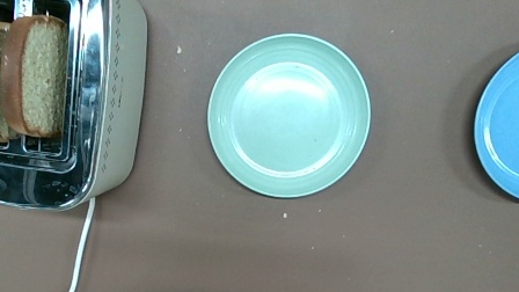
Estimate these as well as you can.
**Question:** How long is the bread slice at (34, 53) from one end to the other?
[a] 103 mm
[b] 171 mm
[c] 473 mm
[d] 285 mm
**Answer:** [a]

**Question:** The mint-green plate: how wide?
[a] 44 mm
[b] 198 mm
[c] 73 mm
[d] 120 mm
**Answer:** [b]

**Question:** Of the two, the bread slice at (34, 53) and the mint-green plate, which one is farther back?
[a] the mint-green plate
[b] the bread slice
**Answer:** [a]

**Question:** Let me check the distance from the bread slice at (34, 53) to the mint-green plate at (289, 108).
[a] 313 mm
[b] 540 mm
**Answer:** [a]

